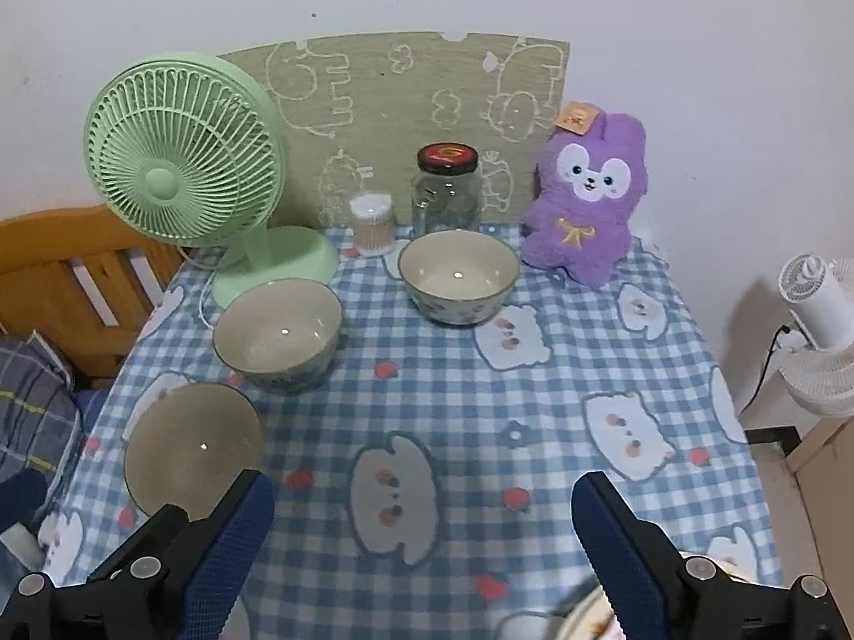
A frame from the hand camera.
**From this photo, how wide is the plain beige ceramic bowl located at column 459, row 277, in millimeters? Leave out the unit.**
120

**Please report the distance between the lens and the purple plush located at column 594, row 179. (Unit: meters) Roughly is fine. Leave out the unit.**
0.45

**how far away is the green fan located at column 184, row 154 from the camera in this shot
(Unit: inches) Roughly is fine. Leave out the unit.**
12

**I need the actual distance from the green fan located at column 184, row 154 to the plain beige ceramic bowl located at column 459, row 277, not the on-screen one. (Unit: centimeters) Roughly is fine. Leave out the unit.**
32

